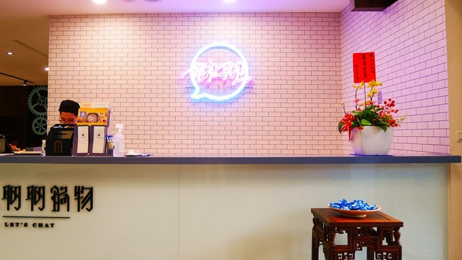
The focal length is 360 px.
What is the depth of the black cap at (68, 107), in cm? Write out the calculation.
Edges: (59, 105), (79, 109)
Actual span ≈ 17.2 cm
Span in pixels = √((79 − 59)² + (109 − 105)²) = 20 px
Depth = focal length × actual span ÷ span in pixels = 360 × 17.2 ÷ 20 = 309.6 cm
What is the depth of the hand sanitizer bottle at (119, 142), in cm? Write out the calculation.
Edges: (118, 123), (119, 156)
Actual span ≈ 22.8 cm
Span in pixels = √((119 − 118)² + (156 − 123)²) = 33 px
Depth = focal length × actual span ÷ span in pixels = 360 × 22.8 ÷ 33 = 248.7 cm
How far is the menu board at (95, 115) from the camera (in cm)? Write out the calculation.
Edges: (77, 114), (110, 114)
Actual span ≈ 23.8 cm
Span in pixels = 110 − 77 = 33 px
Depth = focal length × actual span ÷ span in pixels = 360 × 23.8 ÷ 33 = 259.6 cm
